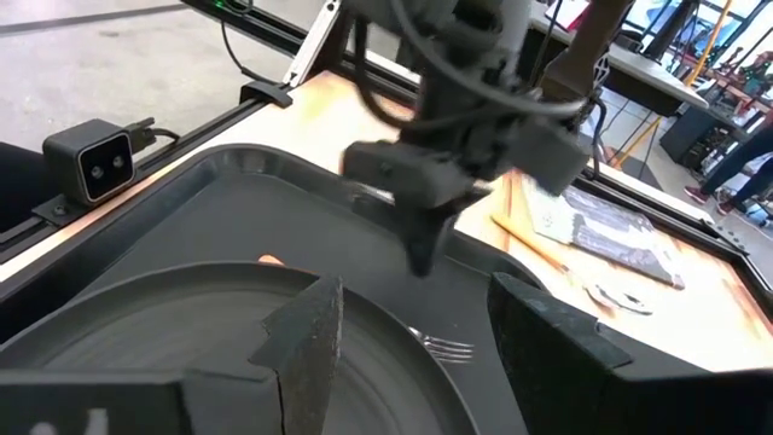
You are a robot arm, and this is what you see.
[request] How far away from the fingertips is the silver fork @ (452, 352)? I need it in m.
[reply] about 0.214 metres
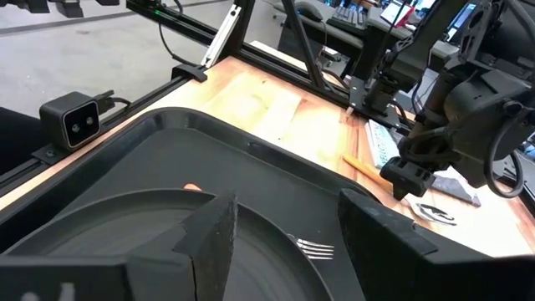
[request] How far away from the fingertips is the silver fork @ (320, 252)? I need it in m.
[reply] about 0.220 metres
